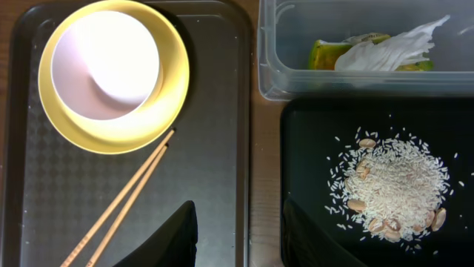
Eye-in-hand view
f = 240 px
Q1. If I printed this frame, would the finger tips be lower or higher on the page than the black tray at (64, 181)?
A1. lower

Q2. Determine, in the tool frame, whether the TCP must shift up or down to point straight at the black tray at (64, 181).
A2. down

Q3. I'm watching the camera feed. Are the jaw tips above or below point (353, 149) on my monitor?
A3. below

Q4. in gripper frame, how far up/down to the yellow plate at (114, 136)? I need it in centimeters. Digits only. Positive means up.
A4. -5.8

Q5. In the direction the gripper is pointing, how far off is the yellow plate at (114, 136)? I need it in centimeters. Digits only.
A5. 19.6

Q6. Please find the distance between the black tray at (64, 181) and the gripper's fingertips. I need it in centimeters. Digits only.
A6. 30.1

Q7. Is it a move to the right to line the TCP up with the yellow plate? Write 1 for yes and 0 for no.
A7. 0

